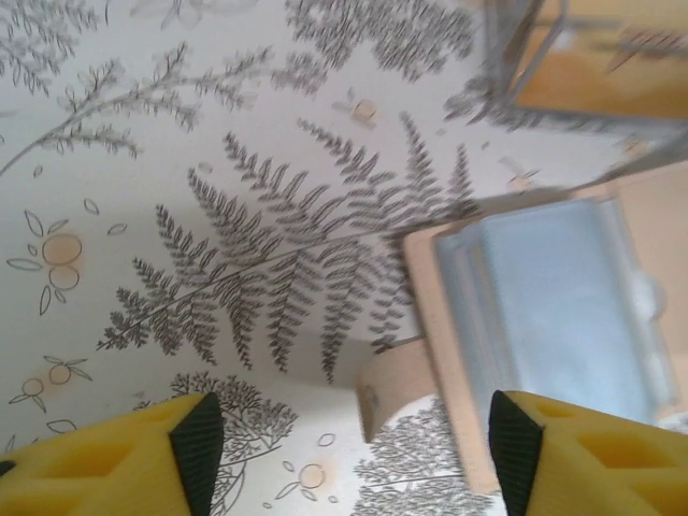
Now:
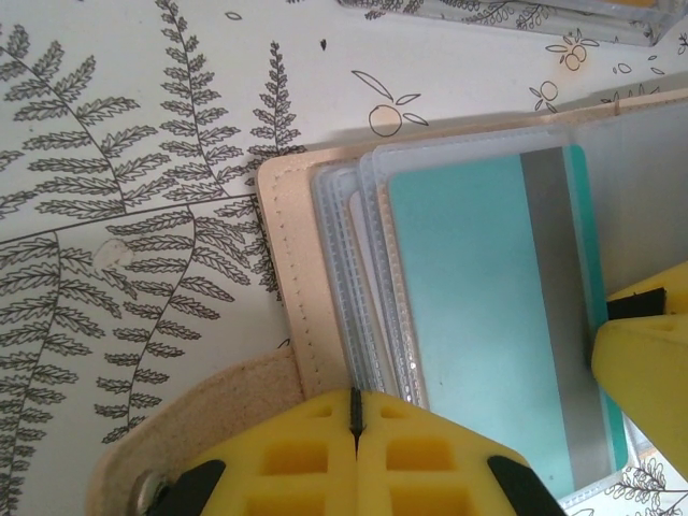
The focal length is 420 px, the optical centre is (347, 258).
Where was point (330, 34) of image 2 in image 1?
[489, 140]
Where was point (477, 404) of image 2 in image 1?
[575, 349]
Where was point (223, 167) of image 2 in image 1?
[433, 208]
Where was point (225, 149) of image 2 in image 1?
[434, 200]
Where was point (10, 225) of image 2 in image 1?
[338, 232]
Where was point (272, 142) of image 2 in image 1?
[458, 196]
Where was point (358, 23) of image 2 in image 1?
[504, 133]
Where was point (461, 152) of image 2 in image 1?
[565, 204]
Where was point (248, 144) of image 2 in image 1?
[445, 198]
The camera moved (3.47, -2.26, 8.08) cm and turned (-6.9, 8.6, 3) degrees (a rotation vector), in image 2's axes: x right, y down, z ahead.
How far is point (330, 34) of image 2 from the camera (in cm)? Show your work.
Same point in image 1: (489, 140)
Lens distortion: small
With the camera's turn undone = (489, 140) rotated by (6.9, -8.6, -3) degrees = (418, 83)
Shift in x = 418 - 330 = 88 px
Pixels from centre = 418 - 347 = 71 px
Depth = (focal length * move right - pixels from centre * move ahead) / shift = (420 * 3.47 - 71 * 8.08) / 88 = (1457.4 - 573.68) / 88 = 883.72 / 88 = 10.0 cm
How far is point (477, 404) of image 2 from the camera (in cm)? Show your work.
Same point in image 1: (575, 349)
Lens distortion: small
With the camera's turn undone = (575, 349) rotated by (6.9, -8.6, -3) degrees = (499, 283)
Shift in y = 283 - 404 = -121 px
Pixels from centre = 283 - 258 = 25 px
Depth = (focal length * move down - pixels from centre * move ahead) / shift = (420 * (-2.26) - 25 * 8.08) / (-121) = (-949.2 - 202) / (-121) = -1151.2 / (-121) = 9.5 cm
